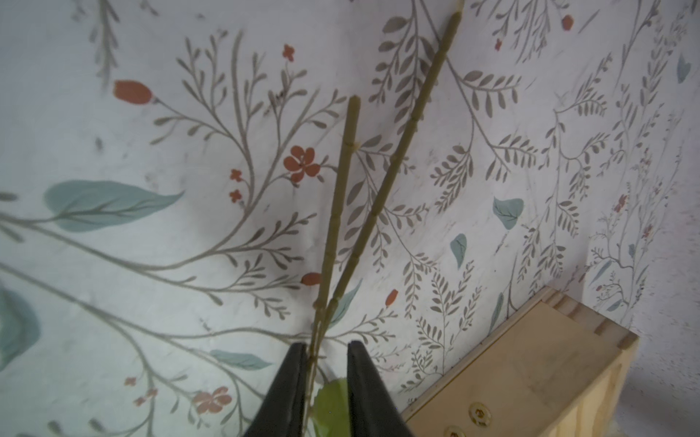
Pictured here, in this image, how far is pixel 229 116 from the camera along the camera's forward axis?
7.7 centimetres

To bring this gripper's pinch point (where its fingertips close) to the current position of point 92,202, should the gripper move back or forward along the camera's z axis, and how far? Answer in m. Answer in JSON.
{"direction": "back", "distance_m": 0.024}

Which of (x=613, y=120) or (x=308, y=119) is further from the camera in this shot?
(x=613, y=120)

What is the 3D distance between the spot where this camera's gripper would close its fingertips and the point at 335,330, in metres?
0.026

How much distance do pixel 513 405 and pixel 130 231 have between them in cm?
21.8

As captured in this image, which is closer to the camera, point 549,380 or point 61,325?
point 61,325

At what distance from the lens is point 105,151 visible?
68 mm

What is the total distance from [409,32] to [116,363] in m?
0.156

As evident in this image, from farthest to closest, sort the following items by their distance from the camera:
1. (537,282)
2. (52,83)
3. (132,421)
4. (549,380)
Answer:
(537,282)
(549,380)
(132,421)
(52,83)

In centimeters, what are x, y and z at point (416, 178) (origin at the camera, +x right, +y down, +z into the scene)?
(3.8, -1.7, 11.3)

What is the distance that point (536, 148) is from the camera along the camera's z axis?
0.458 feet

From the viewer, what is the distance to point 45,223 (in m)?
0.068

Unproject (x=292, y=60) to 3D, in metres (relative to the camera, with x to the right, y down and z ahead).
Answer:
(-0.013, -0.047, 0.078)

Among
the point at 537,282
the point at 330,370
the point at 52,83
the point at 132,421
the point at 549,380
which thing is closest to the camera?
the point at 52,83

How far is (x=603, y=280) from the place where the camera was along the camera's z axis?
9.25 inches

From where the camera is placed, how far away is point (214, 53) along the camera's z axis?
0.071m

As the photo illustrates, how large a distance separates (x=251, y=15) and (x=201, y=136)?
0.118 ft

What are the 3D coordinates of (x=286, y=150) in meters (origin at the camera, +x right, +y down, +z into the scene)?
(-0.017, -0.022, 0.086)

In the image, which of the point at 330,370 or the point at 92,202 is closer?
the point at 92,202

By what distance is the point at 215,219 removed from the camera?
0.085 m

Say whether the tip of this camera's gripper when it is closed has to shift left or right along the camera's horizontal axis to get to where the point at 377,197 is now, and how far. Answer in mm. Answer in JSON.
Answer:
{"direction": "right", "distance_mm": 19}

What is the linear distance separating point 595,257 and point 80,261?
33.8 centimetres

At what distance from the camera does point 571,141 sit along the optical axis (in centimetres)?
15.0

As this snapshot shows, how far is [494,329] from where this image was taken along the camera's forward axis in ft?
0.609

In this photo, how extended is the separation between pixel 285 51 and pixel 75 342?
113 mm

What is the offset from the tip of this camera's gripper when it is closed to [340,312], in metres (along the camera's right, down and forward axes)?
(0.003, -0.007, 0.024)

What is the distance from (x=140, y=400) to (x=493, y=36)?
202 mm
